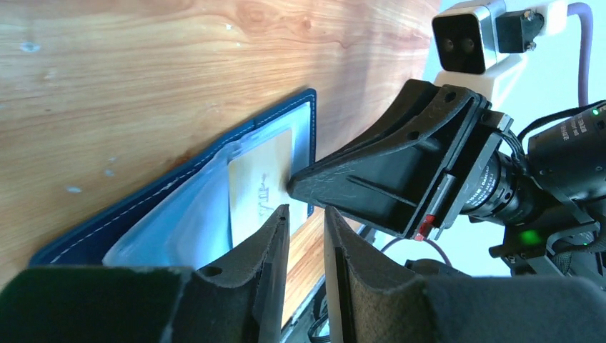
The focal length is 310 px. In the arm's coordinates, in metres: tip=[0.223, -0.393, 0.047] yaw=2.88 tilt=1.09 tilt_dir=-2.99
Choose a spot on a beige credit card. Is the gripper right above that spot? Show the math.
Beige credit card: pixel (259, 169)
Going straight down, the gripper lands at: (252, 191)
Gap right in the image ≈ 0.008 m
Gap up in the image ≈ 0.010 m
Image right, in the arm's axes = (cos(yaw), sin(yaw)) = (cos(2.88), sin(2.88)) = (-0.966, 0.259)
Image up, in the arm's axes = (-sin(yaw), cos(yaw)) = (-0.259, -0.966)
Move = gap right · image right + gap up · image up = 0.008 · (-0.966, 0.259) + 0.010 · (-0.259, -0.966) = (-0.010, -0.008) m
New position = tip + move = (0.223, -0.393) + (-0.010, -0.008) = (0.213, -0.401) m
Length of the move = √((-0.010)² + (-0.008)²) = 0.013 m
Lined up (within 0.02 m)? 0.013 < 0.02, so yes
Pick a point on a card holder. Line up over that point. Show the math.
Card holder: pixel (81, 248)
Going straight down, the gripper lands at: (252, 191)
Gap right in the image ≈ -0.078 m
Gap up in the image ≈ 0.022 m (as if seen from straight overhead; perspective puts the point's pixel below the landing spot)
Image right, in the arm's axes = (cos(yaw), sin(yaw)) = (cos(2.88), sin(2.88)) = (-0.966, 0.259)
Image up, in the arm's axes = (-sin(yaw), cos(yaw)) = (-0.259, -0.966)
Move = gap right · image right + gap up · image up = -0.078 · (-0.966, 0.259) + 0.022 · (-0.259, -0.966) = (0.070, -0.041) m
New position = tip + move = (0.223, -0.393) + (0.070, -0.041) = (0.293, -0.434) m
Length of the move = √(0.070² + (-0.041)²) = 0.081 m
Already lined up (within 0.02 m)? 0.081 ≥ 0.02, so no
